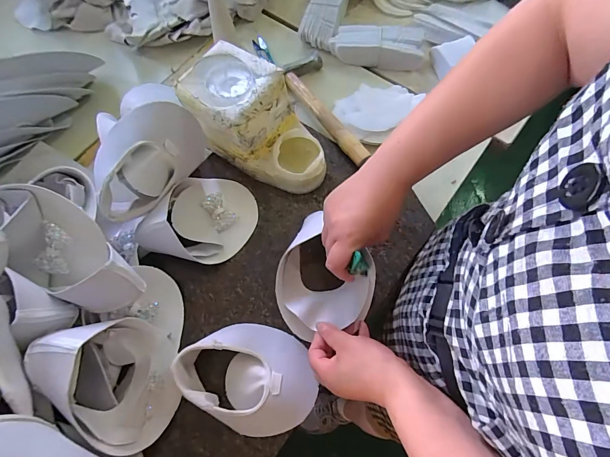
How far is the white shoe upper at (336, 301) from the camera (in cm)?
43.1
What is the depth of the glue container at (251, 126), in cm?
48.1
